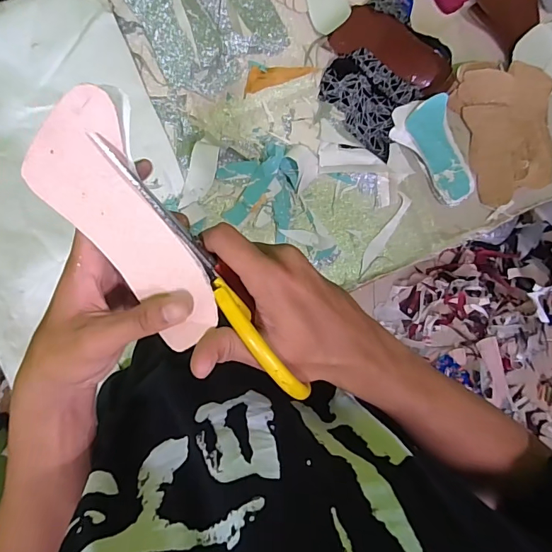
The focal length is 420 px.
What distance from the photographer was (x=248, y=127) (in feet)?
2.151

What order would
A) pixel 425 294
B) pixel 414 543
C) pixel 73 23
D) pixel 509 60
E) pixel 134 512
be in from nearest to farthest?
1. pixel 414 543
2. pixel 134 512
3. pixel 73 23
4. pixel 509 60
5. pixel 425 294

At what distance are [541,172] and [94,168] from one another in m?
0.702

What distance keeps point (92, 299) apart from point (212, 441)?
0.120m

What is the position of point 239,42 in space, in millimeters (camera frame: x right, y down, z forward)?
(-56, -357, 629)

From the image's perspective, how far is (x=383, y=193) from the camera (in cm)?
69.5

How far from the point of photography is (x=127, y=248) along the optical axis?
267mm

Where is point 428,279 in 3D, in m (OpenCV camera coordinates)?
(0.537, 0.008, 1.529)

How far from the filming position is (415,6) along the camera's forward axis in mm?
677

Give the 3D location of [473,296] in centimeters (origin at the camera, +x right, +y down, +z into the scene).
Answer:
(70.2, 7.2, 155.7)

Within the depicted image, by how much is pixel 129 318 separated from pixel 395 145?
22.66 inches

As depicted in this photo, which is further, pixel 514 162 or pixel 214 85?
pixel 514 162

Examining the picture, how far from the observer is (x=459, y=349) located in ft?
5.207

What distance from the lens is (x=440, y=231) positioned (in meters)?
0.725

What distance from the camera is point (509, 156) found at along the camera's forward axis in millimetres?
697

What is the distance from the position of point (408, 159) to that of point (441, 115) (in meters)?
0.081

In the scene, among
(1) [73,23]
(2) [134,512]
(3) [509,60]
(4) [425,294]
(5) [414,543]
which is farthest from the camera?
(4) [425,294]

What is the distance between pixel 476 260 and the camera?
1.556 m

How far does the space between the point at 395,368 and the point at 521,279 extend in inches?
57.81

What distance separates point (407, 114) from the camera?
669 mm

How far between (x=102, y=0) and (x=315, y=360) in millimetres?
623

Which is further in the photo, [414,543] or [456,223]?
[456,223]
